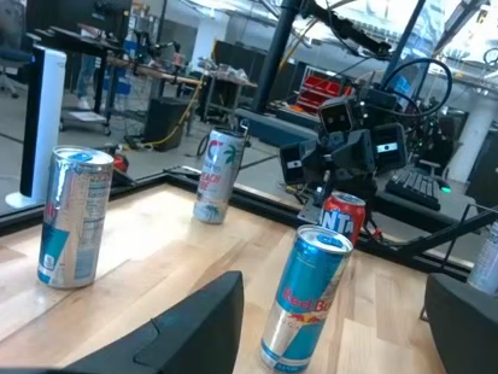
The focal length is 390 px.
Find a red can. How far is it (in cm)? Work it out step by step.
Position in the image: (343, 215)
Endpoints: (323, 204), (362, 224)
Size in pixels = √((362 - 323)² + (224 - 204)²) = 44 px
Actual size ≈ 6.6 cm
Distance from the camera = focal length · actual size / size in pixels = 390 · 6.6 / 44 = 58.5 cm
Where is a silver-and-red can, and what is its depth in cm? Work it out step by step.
Position in the image: (226, 140)
Endpoints: (202, 173), (234, 180)
Size in pixels = √((234 - 202)² + (180 - 173)²) = 33 px
Actual size ≈ 5.3 cm
Distance from the camera = focal length · actual size / size in pixels = 390 · 5.3 / 33 = 62.6 cm
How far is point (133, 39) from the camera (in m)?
3.95
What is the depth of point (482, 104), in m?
3.97
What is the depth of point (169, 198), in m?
0.69
